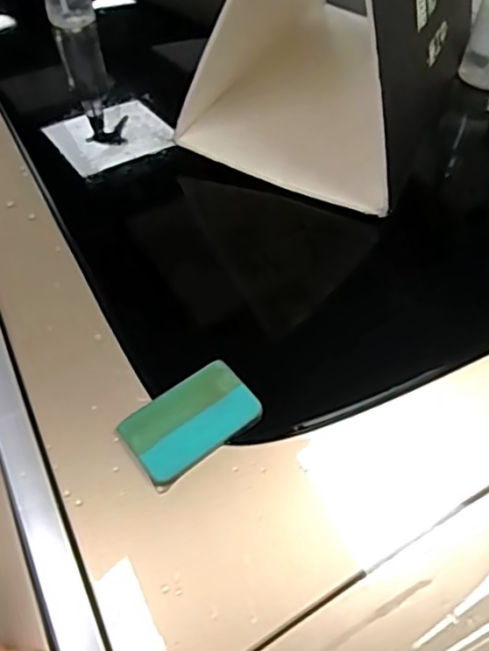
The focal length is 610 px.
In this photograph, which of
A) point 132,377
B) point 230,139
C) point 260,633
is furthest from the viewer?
point 230,139

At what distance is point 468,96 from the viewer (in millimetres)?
1087

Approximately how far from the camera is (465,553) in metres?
0.527

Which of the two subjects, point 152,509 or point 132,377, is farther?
point 132,377

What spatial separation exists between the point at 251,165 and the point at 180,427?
0.421 metres

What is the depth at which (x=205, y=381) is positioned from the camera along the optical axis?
1.960 ft

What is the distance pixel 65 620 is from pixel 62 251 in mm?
382

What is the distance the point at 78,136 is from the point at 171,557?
4.976 ft

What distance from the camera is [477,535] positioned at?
1.759 ft

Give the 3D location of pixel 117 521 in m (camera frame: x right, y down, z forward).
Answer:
(-0.107, 0.165, 0.536)

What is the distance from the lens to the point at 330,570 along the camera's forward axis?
0.519 m

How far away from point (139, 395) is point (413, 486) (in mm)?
266

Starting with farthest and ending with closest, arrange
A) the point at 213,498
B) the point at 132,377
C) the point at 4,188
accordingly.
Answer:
1. the point at 4,188
2. the point at 132,377
3. the point at 213,498

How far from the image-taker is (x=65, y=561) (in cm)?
51.9

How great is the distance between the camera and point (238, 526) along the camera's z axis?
1.750 ft

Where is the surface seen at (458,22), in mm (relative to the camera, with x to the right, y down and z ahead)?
(356, -505, 975)

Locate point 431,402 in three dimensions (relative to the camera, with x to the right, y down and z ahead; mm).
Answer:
(186, 75, 609)

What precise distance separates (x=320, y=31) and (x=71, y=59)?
48.1cm

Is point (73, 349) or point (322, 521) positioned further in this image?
point (73, 349)

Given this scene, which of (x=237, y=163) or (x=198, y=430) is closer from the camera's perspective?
(x=198, y=430)

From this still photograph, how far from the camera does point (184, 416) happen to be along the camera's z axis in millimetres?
576

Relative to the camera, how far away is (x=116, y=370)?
61.5 cm

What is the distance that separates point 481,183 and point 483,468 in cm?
65.5
